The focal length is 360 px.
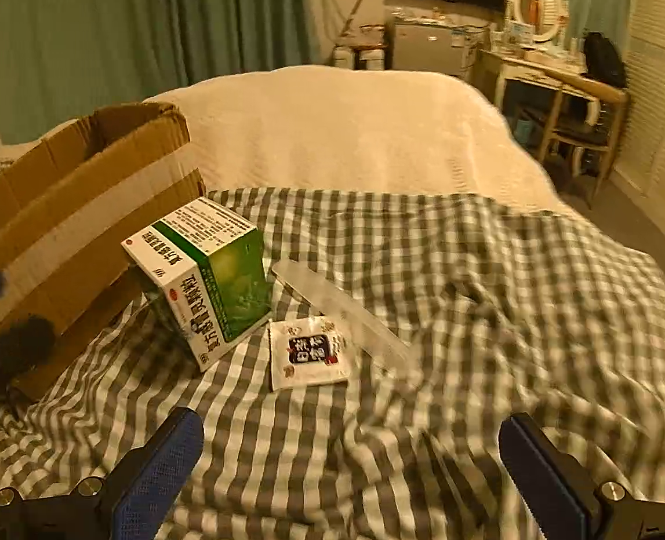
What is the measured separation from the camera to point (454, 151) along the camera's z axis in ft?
1.583

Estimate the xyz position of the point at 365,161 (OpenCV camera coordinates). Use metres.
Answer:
(0.042, -0.143, 0.456)

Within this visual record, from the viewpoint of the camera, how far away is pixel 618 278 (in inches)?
9.67

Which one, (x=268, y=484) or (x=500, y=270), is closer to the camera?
(x=268, y=484)

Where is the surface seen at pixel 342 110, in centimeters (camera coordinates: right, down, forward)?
(1.3, -25.8, 53.8)

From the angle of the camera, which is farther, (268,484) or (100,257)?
(100,257)

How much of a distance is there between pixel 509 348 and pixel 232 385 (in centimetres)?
20.6

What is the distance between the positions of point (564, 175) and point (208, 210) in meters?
2.441

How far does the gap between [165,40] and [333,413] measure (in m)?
2.632

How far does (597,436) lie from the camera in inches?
6.20

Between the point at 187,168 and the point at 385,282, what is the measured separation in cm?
21.9

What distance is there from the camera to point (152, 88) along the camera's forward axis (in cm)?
187.4

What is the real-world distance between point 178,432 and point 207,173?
41.4 cm

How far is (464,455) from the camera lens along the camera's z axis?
18.2 cm

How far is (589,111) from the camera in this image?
171.5 centimetres

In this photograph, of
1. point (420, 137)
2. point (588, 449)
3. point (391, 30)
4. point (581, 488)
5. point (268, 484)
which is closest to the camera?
point (581, 488)

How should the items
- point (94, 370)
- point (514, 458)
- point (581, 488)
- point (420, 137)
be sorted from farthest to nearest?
point (420, 137) → point (94, 370) → point (514, 458) → point (581, 488)

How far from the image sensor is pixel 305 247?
343 mm

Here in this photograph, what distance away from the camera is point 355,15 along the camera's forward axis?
189.1 centimetres

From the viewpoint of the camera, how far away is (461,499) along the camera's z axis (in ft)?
0.534

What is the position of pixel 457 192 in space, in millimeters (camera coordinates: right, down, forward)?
(144, -93, 394)

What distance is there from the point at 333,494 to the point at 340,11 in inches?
98.01

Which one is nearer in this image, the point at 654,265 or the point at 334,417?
the point at 334,417
